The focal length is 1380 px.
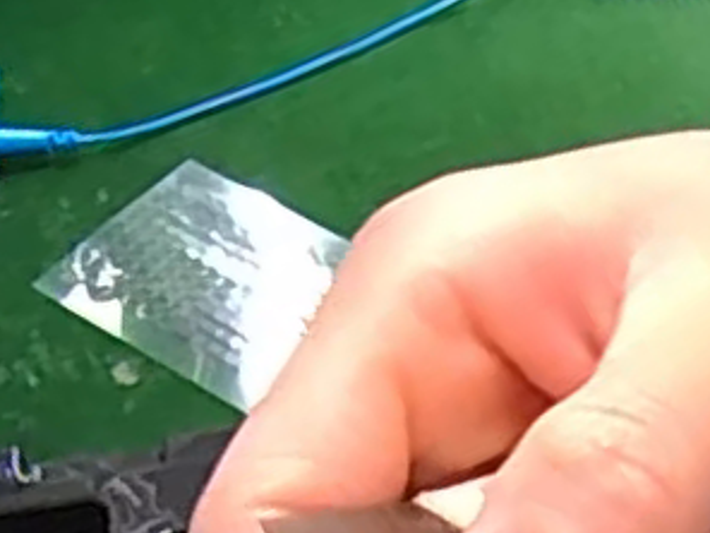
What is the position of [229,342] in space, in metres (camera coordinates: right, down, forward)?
(-0.031, 0.018, 0.346)

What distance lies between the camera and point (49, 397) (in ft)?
1.102

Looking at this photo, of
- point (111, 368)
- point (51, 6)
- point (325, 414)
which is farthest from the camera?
point (51, 6)

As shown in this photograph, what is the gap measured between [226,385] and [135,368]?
0.022 meters

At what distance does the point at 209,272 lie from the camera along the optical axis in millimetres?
360

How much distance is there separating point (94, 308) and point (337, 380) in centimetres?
20.1

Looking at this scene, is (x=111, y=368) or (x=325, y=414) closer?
(x=325, y=414)

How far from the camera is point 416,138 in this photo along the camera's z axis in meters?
0.404

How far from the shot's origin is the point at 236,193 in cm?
38.2

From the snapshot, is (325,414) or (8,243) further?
(8,243)

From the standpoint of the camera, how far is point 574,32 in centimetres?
43.7

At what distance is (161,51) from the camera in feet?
1.402

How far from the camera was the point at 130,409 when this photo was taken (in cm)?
33.3

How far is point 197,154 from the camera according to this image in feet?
1.291

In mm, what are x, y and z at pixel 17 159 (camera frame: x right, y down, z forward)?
(-93, -30, 386)

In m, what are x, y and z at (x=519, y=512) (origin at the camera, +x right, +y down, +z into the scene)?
(0.017, 0.025, 0.143)

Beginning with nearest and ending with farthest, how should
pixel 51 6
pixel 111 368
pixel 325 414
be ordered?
pixel 325 414 → pixel 111 368 → pixel 51 6

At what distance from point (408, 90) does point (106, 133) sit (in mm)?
91

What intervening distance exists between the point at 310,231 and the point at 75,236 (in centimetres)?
6.2

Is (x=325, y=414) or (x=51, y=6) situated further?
(x=51, y=6)

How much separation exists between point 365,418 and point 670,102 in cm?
28.2

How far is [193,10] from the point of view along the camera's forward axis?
443 millimetres

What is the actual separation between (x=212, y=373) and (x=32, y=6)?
0.158 metres
